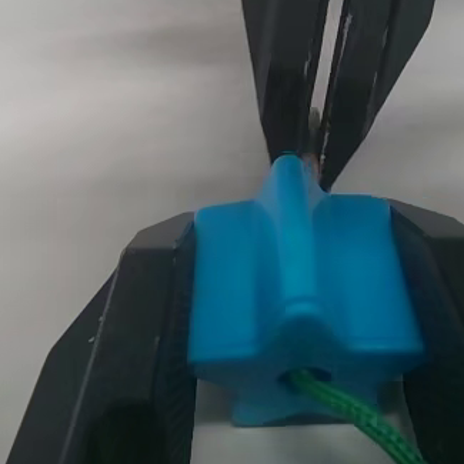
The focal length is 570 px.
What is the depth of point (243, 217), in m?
0.086
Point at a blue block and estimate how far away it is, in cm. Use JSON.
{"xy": [299, 269], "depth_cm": 6.8}
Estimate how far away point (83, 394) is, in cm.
6.0
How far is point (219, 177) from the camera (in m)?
0.122
